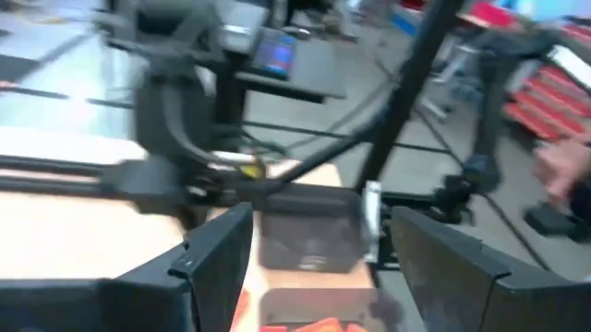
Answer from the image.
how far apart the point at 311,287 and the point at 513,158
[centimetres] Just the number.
322.1
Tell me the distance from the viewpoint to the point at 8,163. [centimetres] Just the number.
54.4
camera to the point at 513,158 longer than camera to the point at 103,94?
Yes.
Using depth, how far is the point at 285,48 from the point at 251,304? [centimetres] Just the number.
101.8
